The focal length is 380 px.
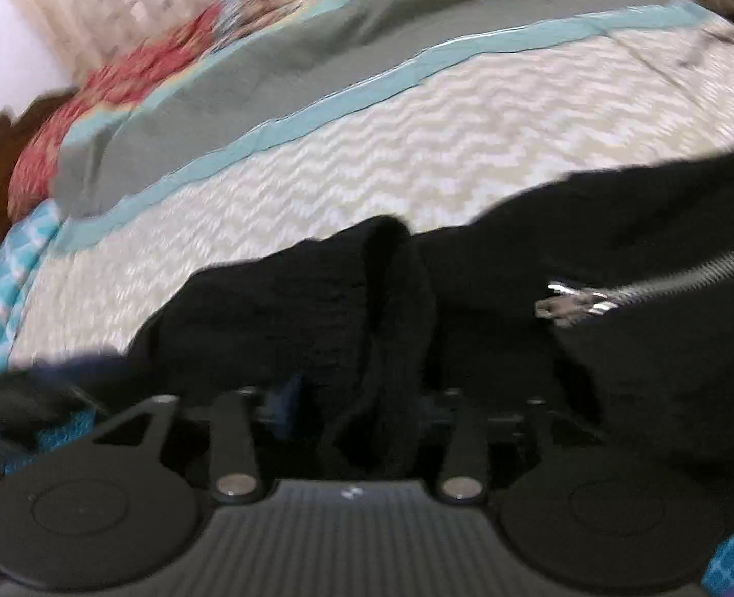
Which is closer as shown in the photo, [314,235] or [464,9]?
[314,235]

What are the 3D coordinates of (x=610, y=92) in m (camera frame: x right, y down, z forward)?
(0.201, -0.165, 0.232)

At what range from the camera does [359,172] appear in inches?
12.30

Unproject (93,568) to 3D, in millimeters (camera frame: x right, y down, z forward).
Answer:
(-36, 37, 31)

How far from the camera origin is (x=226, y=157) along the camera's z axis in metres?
0.49

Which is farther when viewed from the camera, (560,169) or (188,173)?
(188,173)

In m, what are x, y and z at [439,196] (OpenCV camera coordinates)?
(0.049, -0.068, 0.248)

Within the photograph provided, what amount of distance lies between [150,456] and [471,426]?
66 mm

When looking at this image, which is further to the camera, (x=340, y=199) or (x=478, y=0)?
(x=478, y=0)

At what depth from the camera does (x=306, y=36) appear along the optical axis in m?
0.52

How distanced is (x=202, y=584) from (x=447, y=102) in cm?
36.8

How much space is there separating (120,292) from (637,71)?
584mm

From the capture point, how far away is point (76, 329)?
0.38 m

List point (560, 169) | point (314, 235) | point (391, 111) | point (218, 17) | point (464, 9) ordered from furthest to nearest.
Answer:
1. point (218, 17)
2. point (464, 9)
3. point (391, 111)
4. point (314, 235)
5. point (560, 169)

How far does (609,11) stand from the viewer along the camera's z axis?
1.025 feet

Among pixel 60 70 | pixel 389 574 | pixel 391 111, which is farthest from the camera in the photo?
pixel 60 70

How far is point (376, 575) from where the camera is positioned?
40 millimetres

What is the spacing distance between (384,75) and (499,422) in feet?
1.51

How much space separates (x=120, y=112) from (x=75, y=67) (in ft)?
2.82

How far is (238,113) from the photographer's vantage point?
57.1cm

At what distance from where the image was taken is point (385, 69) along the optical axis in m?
0.44

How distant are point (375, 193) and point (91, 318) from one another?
36.8 cm

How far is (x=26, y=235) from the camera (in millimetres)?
621
